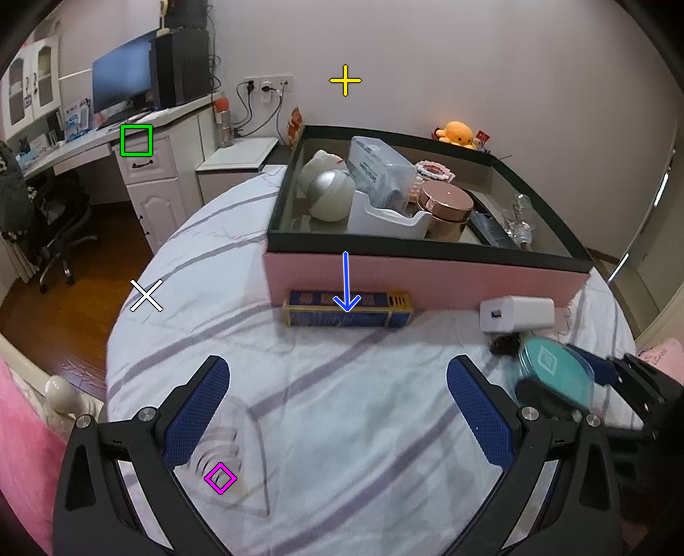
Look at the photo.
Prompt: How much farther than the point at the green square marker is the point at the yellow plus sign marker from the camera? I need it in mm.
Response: 330 mm

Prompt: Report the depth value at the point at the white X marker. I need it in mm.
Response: 165 mm

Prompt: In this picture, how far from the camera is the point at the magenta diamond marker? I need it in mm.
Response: 94 mm

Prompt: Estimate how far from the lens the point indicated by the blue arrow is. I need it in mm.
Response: 156 mm

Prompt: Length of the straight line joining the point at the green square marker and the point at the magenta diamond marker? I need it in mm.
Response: 1106 mm

